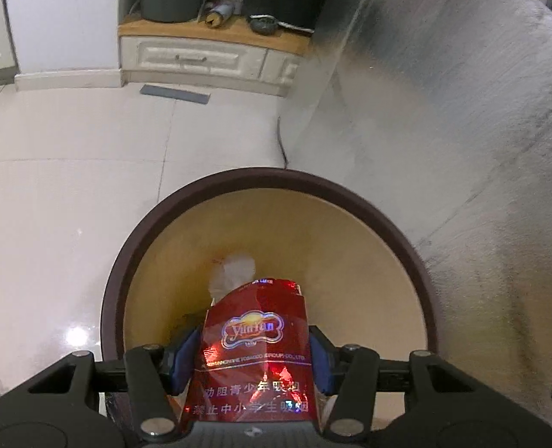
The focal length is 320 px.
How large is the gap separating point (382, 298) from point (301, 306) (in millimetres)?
164

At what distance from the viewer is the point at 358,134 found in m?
0.552

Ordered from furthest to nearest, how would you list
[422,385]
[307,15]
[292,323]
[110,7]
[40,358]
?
[307,15], [110,7], [40,358], [292,323], [422,385]

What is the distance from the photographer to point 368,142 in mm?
515

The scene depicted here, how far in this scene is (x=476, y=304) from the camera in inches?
10.77

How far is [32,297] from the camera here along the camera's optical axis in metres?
0.570

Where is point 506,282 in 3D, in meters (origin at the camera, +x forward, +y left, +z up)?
(0.243, -0.220, -0.047)

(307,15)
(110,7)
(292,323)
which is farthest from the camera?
(307,15)

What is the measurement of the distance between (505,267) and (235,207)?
259 mm

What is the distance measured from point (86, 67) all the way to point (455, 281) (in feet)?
4.022

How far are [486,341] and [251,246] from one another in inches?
10.25

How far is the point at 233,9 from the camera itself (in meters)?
0.942

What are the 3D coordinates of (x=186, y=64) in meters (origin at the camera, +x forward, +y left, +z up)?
(0.993, 0.300, 0.569)

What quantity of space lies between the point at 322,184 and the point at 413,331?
0.149m

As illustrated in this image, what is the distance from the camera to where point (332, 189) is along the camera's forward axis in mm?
267

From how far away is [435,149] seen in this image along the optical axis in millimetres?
360

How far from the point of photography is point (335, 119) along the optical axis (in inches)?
25.36

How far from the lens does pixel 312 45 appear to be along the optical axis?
0.807m

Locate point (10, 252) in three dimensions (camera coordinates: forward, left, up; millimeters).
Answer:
(601, 666, -51)

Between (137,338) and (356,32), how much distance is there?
0.657 metres

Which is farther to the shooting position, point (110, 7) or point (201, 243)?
point (110, 7)

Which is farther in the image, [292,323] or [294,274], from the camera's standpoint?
[294,274]

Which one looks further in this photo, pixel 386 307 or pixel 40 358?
pixel 40 358
